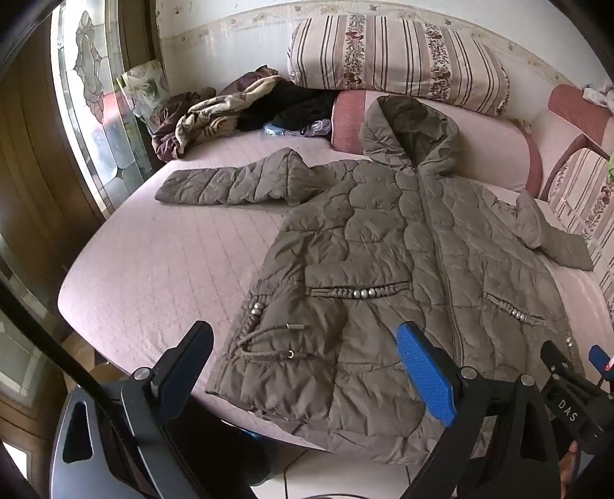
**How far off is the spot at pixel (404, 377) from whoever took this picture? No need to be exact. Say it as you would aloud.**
eight inches

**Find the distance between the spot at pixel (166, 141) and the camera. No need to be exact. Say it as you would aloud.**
twenty-five inches

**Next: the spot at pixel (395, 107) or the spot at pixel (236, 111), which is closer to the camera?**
the spot at pixel (395, 107)

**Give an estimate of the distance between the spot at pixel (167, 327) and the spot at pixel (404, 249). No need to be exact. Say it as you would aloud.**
fourteen inches

